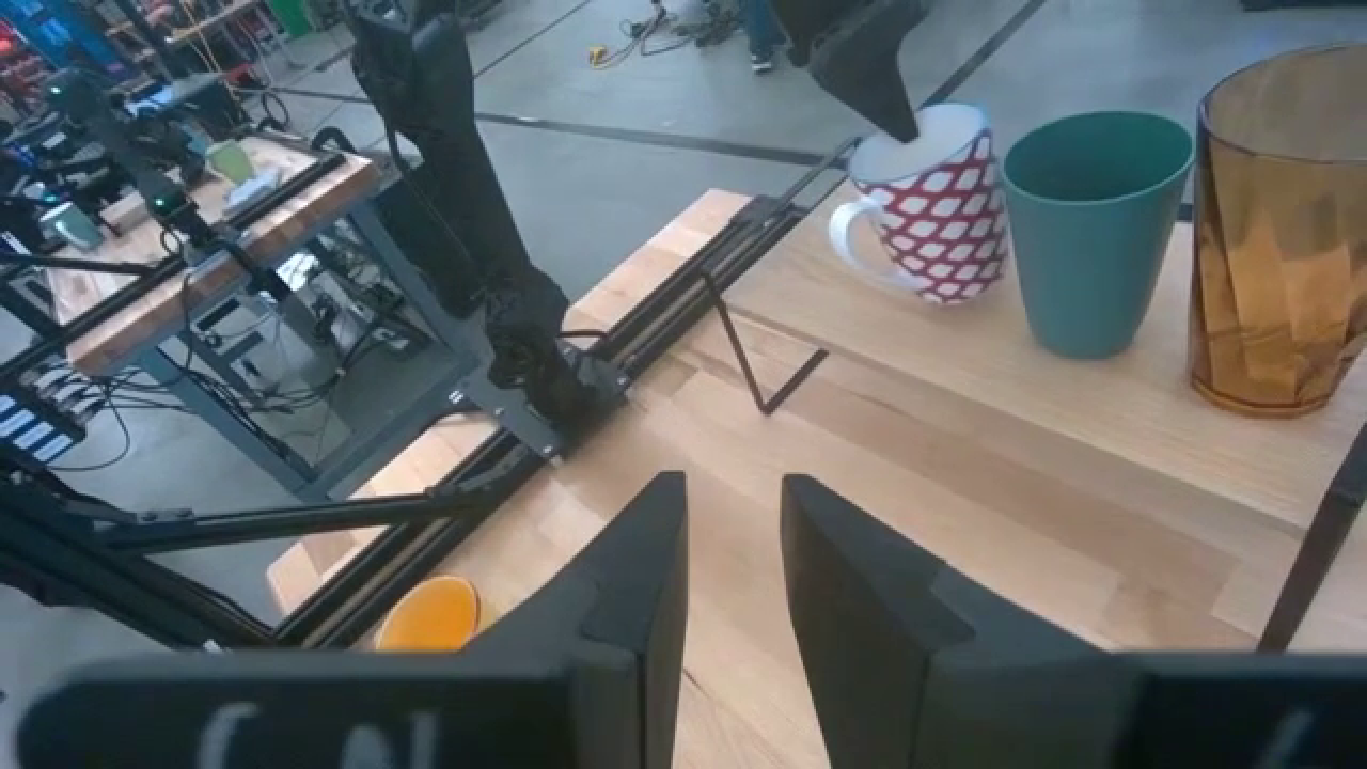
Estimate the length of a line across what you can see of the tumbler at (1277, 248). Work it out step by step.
Physical span ≈ 16.9 cm
Endpoints: (1277, 56), (1277, 417)
Span in the image = 417 - 56 = 361 px
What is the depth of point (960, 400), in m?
0.43
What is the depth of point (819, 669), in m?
0.09
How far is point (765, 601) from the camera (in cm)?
54.1
